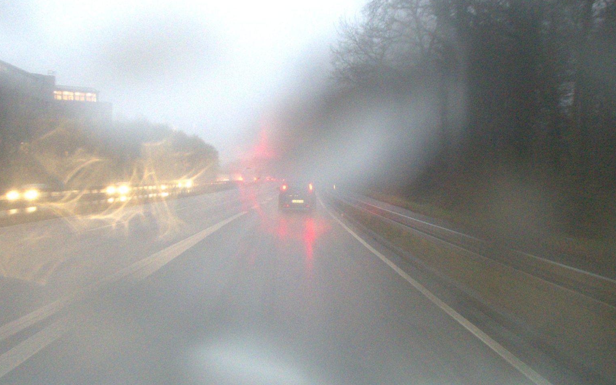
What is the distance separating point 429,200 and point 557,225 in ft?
65.7

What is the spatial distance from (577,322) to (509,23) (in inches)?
883

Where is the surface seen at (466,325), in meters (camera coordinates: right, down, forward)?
(1.68, 1.35, 6.99)

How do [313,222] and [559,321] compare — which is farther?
[313,222]

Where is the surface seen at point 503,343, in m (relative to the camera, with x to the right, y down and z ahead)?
(1.89, 1.39, 6.34)

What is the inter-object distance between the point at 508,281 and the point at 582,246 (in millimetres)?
7268

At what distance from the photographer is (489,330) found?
6.79 m

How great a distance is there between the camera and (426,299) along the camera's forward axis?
8434 millimetres

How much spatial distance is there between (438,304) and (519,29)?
1005 inches

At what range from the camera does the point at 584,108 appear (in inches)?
687

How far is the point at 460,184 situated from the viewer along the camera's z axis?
32.8 metres

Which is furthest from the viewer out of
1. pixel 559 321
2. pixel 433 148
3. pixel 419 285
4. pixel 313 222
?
pixel 433 148

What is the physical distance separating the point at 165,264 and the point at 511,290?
5.69 m

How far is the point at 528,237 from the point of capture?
18118 millimetres

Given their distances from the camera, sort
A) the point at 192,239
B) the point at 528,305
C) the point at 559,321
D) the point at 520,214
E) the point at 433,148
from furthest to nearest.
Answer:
1. the point at 433,148
2. the point at 520,214
3. the point at 192,239
4. the point at 528,305
5. the point at 559,321

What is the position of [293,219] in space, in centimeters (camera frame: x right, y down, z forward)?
(-60, 106, 2727)

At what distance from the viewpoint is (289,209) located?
89.2 feet

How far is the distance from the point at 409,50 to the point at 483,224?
81.6 feet

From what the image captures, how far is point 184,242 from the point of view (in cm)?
1498

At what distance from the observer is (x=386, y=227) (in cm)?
1835

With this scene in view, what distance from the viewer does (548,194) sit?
66.4 ft

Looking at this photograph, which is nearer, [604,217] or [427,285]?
[427,285]

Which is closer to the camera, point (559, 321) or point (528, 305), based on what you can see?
point (559, 321)
